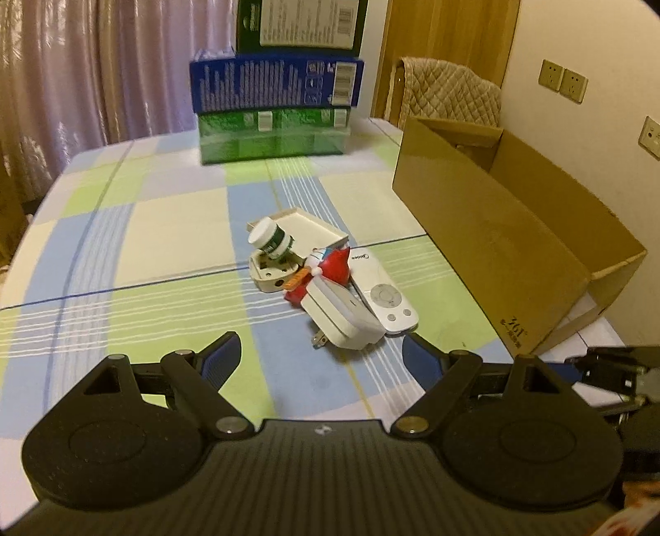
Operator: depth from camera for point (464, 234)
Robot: 32.6 centimetres
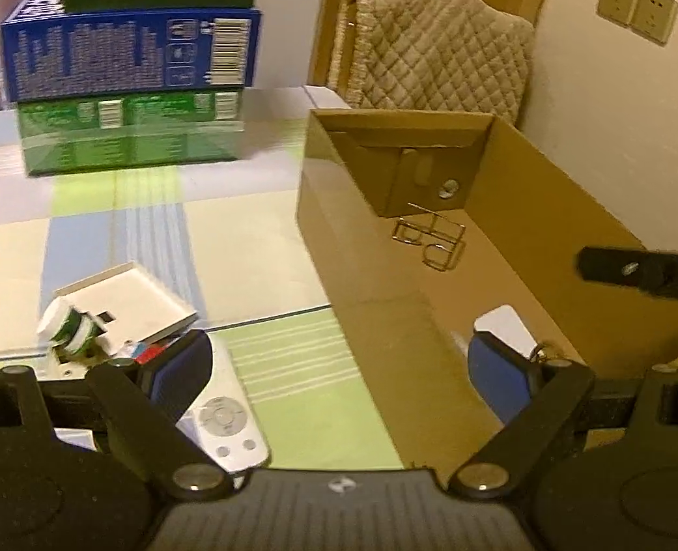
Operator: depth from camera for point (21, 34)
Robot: 36.3 centimetres
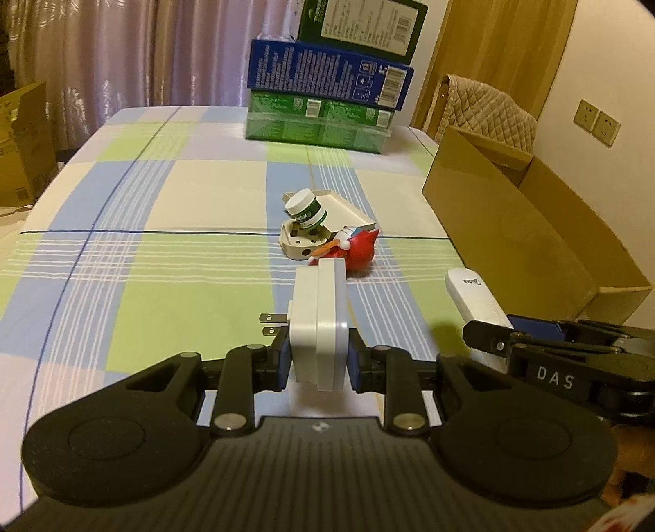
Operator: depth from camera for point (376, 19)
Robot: 37.9 centimetres
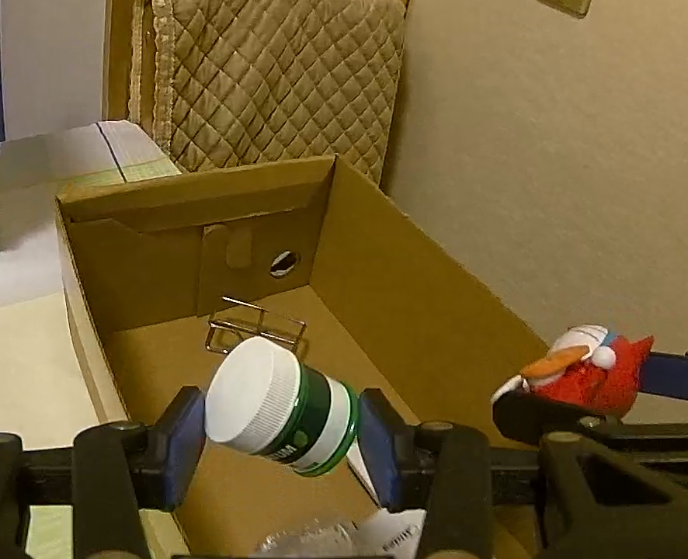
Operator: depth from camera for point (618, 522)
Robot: 6.7 centimetres
